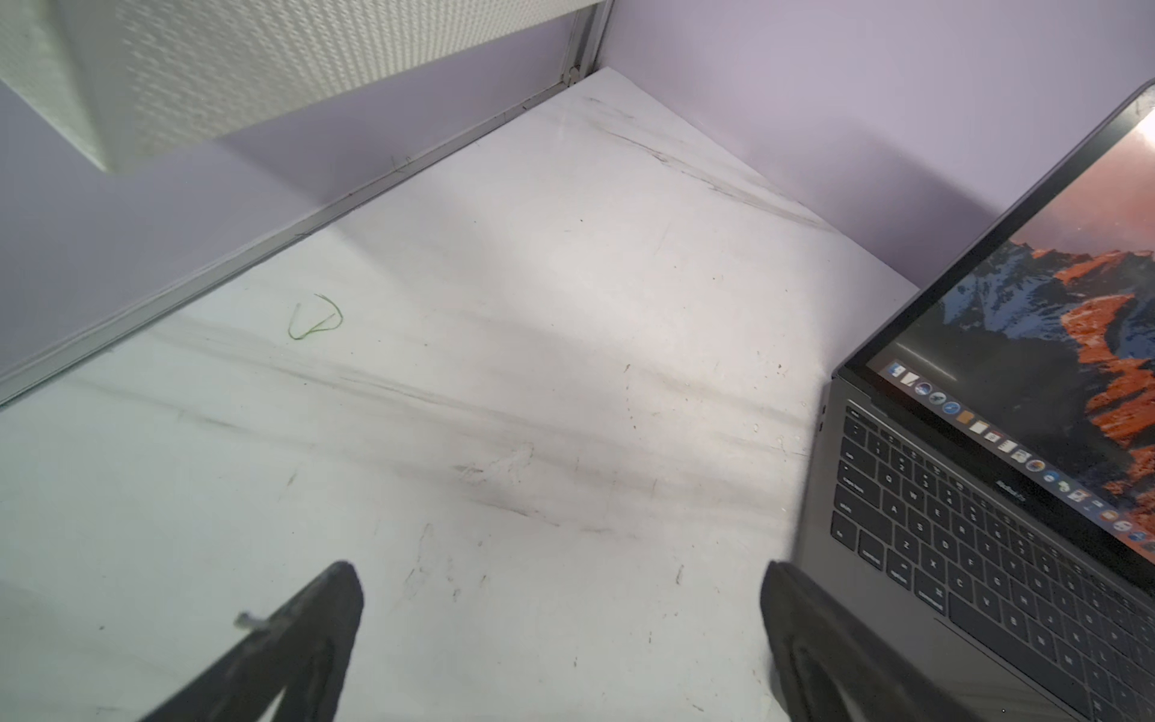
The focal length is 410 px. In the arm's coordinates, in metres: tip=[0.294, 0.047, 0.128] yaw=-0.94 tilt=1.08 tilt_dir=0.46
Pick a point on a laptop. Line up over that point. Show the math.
Laptop: at (976, 530)
Where the gripper would land: (495, 615)
Error right in the image ≈ 0.320 m
Error up in the image ≈ 0.047 m
Image right, in the arm's axes = (cos(yaw), sin(yaw)) = (cos(-0.94), sin(-0.94)) = (0.590, -0.808)
Image up, in the arm's axes = (-sin(yaw), cos(yaw)) = (0.808, 0.590)
Move = error right × image right + error up × image up = 0.320 × (0.590, -0.808) + 0.047 × (0.808, 0.590) = (0.227, -0.231) m
Goal = tip + move = (0.294, 0.047) + (0.227, -0.231) = (0.521, -0.184) m
Distance to move = √(0.227² + (-0.231)²) = 0.324 m
Lined up already (within 0.02 m)? 0.324 ≥ 0.02, so no
